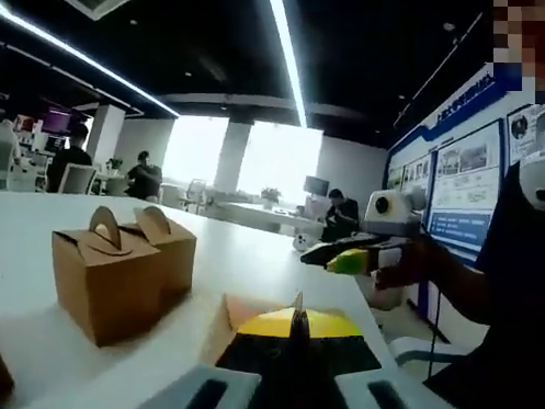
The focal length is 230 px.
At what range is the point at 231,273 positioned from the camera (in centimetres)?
43.4

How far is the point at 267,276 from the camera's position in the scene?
0.45 m

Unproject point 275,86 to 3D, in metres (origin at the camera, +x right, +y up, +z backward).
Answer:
(0.023, 2.034, -3.593)

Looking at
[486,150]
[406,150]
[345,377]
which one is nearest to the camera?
[345,377]

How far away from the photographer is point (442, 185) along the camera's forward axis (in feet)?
6.41

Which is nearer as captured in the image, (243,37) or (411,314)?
(411,314)

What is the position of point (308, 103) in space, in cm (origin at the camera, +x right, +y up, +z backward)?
(64.0, 186.4, -392.7)

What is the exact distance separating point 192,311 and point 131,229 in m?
0.13

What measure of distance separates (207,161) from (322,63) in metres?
3.31

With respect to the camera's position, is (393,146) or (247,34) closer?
(247,34)

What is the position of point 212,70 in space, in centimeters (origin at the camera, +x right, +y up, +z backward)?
(-104.6, 220.4, -326.9)

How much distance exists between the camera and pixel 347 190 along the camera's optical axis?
4.49m

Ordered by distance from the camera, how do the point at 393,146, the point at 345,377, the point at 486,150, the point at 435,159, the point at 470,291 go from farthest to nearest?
1. the point at 393,146
2. the point at 435,159
3. the point at 486,150
4. the point at 470,291
5. the point at 345,377

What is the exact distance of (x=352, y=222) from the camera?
3.62 m

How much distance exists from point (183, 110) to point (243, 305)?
225.32 inches

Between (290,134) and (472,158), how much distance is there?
3.79 metres

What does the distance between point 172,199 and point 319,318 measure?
476.7 centimetres

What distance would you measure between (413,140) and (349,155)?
1.66 m

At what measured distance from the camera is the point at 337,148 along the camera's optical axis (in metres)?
4.60

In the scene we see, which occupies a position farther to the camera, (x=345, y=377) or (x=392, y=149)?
(x=392, y=149)

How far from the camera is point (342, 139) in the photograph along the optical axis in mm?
4596

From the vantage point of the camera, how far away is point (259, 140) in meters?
4.87

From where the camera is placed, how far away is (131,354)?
0.479ft
